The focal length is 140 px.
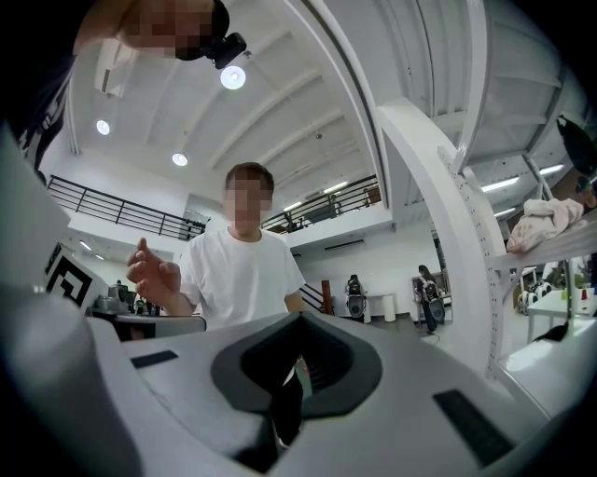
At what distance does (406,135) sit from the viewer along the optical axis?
622mm

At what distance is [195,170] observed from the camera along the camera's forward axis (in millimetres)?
4328

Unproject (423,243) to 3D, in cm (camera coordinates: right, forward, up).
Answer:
(348.6, 325.0, -15.5)

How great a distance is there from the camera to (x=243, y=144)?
4014 millimetres

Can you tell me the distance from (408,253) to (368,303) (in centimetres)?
184.8

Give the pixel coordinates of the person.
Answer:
[242,271]

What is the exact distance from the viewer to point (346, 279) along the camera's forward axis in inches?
166.68

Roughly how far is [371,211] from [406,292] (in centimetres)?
249.4

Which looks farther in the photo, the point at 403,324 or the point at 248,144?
the point at 248,144

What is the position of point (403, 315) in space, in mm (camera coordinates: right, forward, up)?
(3031, 3279, -2269)

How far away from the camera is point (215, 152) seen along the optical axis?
4.05m

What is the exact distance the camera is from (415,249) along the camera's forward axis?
3341 millimetres

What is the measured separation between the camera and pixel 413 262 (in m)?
3.32

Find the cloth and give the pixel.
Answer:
(550, 222)

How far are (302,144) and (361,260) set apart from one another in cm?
434.3

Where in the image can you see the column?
(447,214)

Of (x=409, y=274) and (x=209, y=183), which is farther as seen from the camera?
(x=209, y=183)

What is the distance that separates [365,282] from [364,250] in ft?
3.27

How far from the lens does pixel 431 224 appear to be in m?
3.16
